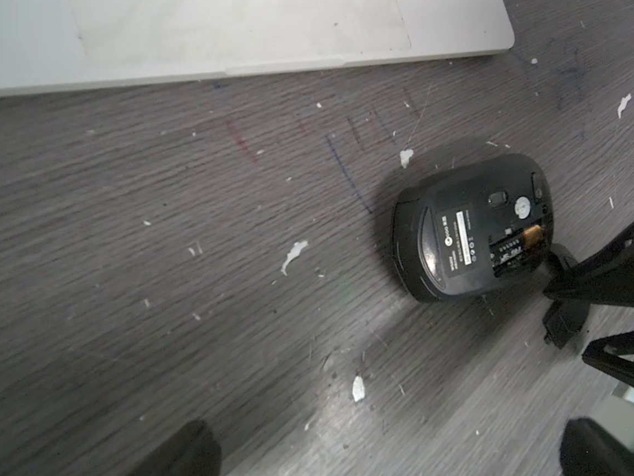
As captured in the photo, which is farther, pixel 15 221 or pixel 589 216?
pixel 589 216

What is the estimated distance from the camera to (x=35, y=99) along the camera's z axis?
5.27 inches

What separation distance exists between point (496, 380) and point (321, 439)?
99 mm

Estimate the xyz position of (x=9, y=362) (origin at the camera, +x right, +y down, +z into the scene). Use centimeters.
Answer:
(-8.6, 3.3, 12.5)

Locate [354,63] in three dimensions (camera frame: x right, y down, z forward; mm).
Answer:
(19, -77, 174)

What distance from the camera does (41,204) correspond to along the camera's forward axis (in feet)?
0.433

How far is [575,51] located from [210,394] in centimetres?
31.6

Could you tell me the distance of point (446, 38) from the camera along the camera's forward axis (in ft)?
0.635

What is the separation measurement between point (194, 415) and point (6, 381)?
0.051 m

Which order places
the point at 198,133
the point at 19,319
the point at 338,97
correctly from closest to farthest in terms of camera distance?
the point at 19,319 → the point at 198,133 → the point at 338,97

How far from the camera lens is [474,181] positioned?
15.5cm

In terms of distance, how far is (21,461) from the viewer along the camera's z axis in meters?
0.123

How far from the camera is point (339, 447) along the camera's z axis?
0.152m

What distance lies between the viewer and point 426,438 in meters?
0.166

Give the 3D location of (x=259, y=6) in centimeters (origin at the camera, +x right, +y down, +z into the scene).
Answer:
(-2.3, -9.0, 15.9)

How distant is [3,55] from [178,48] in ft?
0.157

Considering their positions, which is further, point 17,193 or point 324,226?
point 324,226

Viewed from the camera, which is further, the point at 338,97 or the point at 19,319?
the point at 338,97

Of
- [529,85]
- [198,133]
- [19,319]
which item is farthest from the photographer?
[529,85]

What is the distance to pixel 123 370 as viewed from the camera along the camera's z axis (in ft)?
0.436

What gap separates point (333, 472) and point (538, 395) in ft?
0.412

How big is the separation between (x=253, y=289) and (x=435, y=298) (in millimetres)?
77

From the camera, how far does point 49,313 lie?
0.423 ft
